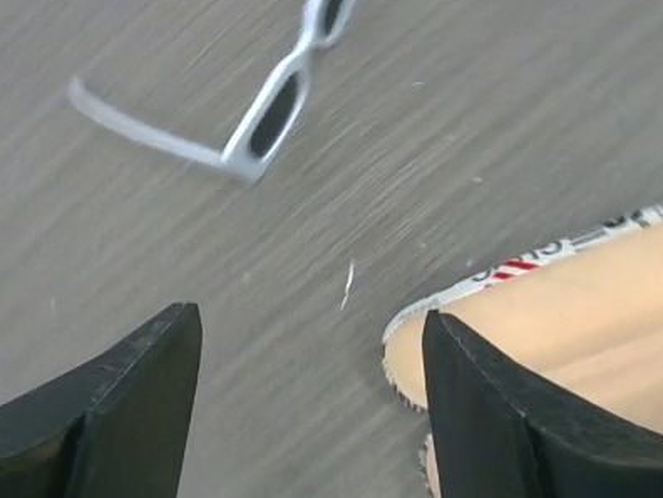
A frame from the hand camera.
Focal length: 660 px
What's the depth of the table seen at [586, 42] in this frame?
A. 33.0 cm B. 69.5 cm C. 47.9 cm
A
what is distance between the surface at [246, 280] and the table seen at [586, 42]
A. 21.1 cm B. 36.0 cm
A
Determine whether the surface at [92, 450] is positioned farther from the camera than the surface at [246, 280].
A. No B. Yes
A
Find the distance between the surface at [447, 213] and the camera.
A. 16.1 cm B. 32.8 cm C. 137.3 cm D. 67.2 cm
B
